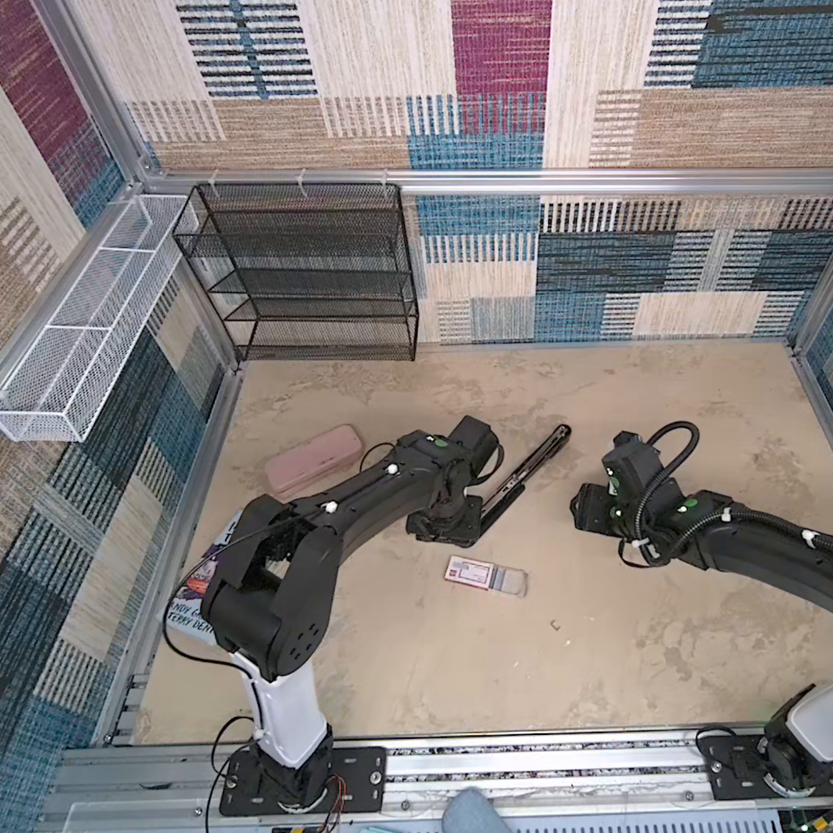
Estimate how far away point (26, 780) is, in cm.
70.5
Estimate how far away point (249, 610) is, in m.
0.486
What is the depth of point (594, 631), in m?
0.869
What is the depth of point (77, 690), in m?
0.795
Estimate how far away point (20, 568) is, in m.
0.710
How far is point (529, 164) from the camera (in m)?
0.975
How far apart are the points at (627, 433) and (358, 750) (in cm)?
55.3
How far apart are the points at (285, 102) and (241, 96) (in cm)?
6.0
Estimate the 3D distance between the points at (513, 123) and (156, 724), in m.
0.995
